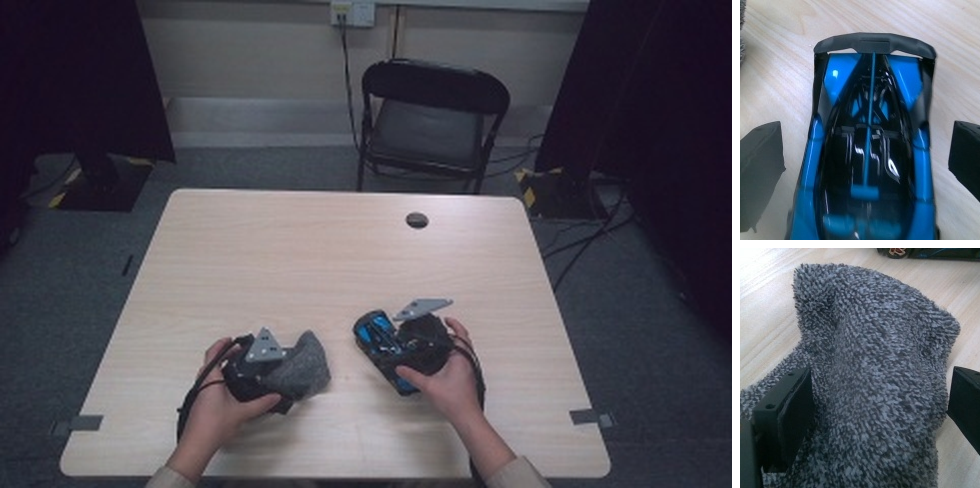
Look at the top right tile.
[request] How far are the blue-and-black toy race car at pixel (870, 150) and the surface at (952, 201) from each other?
A. 3.3 cm
B. 5.9 cm
C. 1.8 cm
D. 1.0 cm
[reply] B.
[request] How far are the surface at (759, 224) and the surface at (760, 49) from each other?
A. 12.5 cm
B. 7.2 cm
C. 21.7 cm
D. 37.8 cm
[reply] A.
[request] How far are the surface at (886, 227) and the surface at (799, 95) from each other?
A. 4.5 cm
B. 9.9 cm
[reply] B.
[request] How far are the surface at (809, 97) and the surface at (774, 12) from each other?
A. 18.8 cm
B. 9.3 cm
[reply] B.
[request] Need depth of the blue-and-black toy race car at pixel (870, 150) from the camera.
A. 7.0 cm
B. 9.9 cm
[reply] B.
